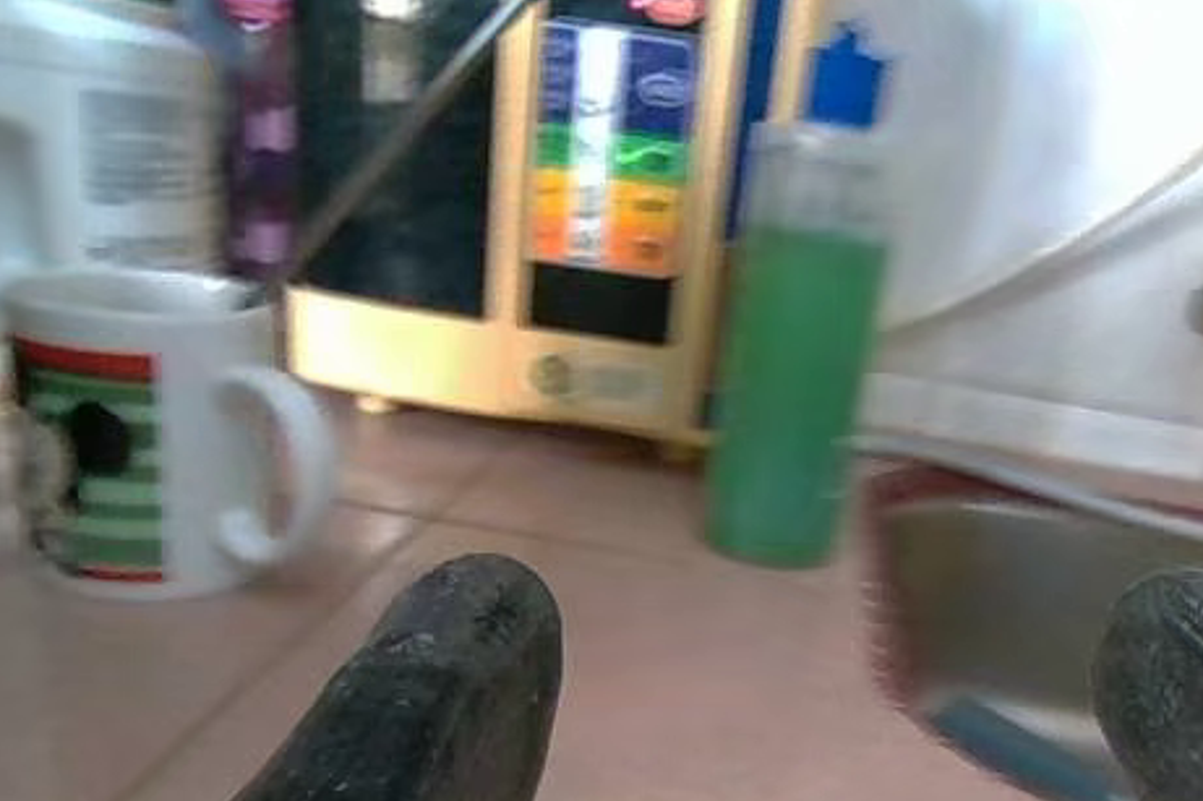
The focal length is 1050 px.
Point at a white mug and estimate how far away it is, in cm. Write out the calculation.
Location: (147, 371)
Edge pixels: (22, 443), (323, 414)
Size in the image = sqrt((323 - 22)^2 + (443 - 414)^2) = 302 px
Actual size ≈ 8.9 cm
Distance from the camera = focal length * actual size / size in the image = 1050 * 8.9 / 302 = 30.9 cm
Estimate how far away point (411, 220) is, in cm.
47.5
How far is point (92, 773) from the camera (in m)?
0.25
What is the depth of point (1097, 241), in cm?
62.6
